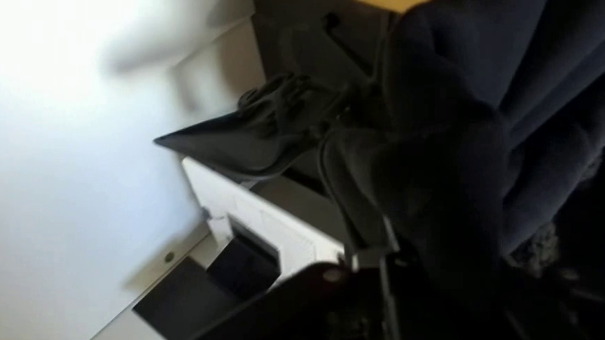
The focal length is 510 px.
* **the point at (x=104, y=114) depth estimate:** 2.05 m.
* **distance camera to the point at (x=57, y=236):** 2.13 m.
* **estimated depth of the point at (x=29, y=255):** 2.06 m.
